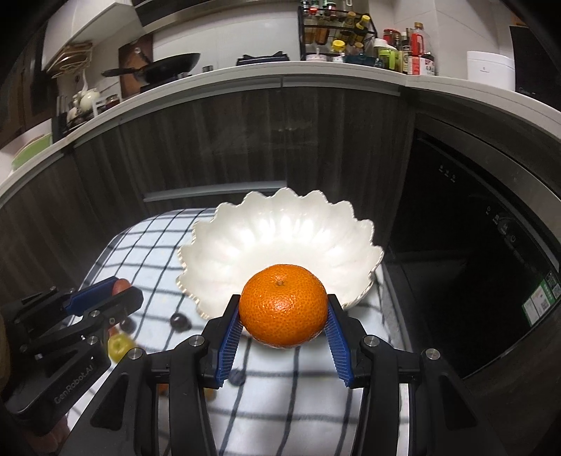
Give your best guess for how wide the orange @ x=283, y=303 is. 43 mm.
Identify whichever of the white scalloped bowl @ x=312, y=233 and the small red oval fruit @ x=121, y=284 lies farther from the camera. The white scalloped bowl.
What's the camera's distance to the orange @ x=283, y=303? 93 mm.
